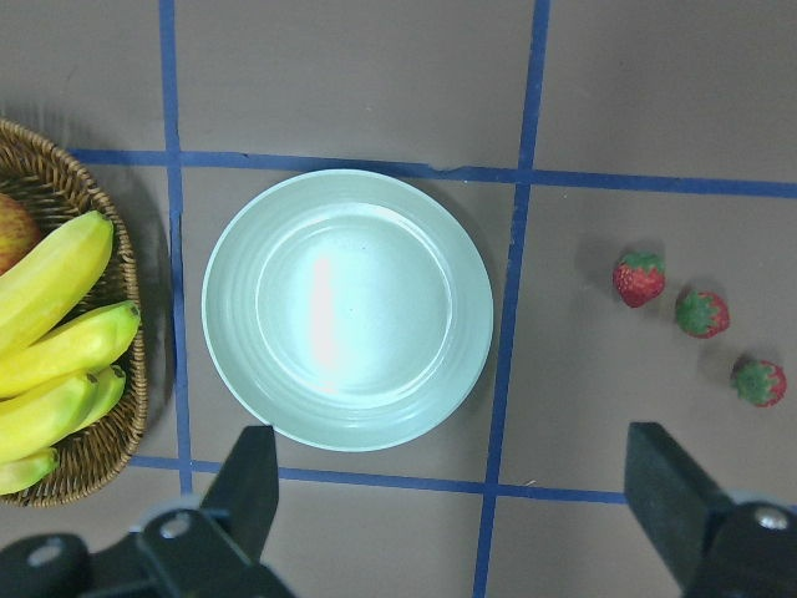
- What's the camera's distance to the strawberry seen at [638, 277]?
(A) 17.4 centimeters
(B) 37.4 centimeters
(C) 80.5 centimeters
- (B) 37.4 centimeters
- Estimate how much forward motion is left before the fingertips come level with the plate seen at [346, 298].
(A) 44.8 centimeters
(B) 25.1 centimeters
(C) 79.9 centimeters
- (B) 25.1 centimeters
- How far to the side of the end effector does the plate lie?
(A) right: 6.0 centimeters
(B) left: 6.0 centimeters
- (B) left: 6.0 centimeters
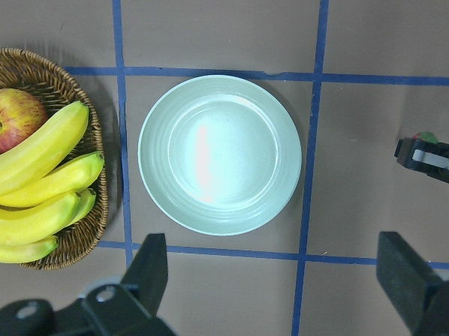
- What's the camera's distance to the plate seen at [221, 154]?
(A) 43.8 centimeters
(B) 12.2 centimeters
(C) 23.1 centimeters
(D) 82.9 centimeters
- (A) 43.8 centimeters
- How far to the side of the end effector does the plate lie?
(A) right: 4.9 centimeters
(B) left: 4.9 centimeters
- (B) left: 4.9 centimeters
